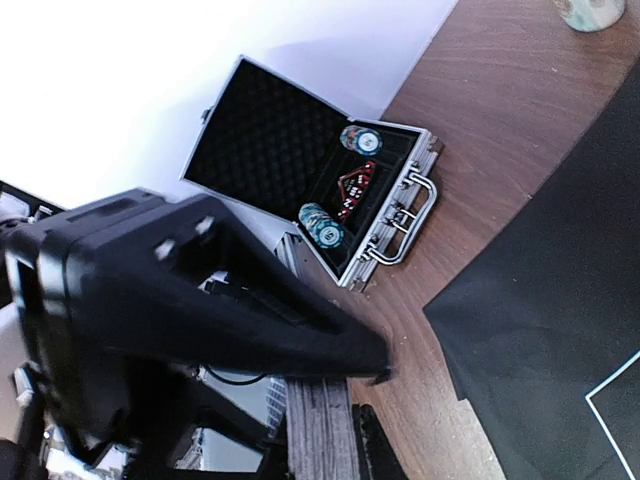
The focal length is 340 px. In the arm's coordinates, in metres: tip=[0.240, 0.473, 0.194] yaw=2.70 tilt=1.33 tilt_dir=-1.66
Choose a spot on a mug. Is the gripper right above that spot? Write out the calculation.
Mug: pixel (578, 19)
Going straight down, the gripper lands at: (330, 420)
Error right in the picture ~ 0.209 m
Error up in the picture ~ 0.276 m
Picture right, in the arm's axes = (cos(yaw), sin(yaw)) = (cos(2.70), sin(2.70)) = (-0.904, 0.427)
Picture up, in the arm's axes = (-sin(yaw), cos(yaw)) = (-0.427, -0.904)
Move = error right * picture right + error up * picture up = 0.209 * (-0.904, 0.427) + 0.276 * (-0.427, -0.904) = (-0.307, -0.160) m
Goal = tip + move = (0.240, 0.473) + (-0.307, -0.160) = (-0.067, 0.313) m
Distance to move = sqrt((-0.307)**2 + (-0.160)**2) = 0.346 m
Lined up (within 0.02 m)? 0.346 >= 0.02, so no
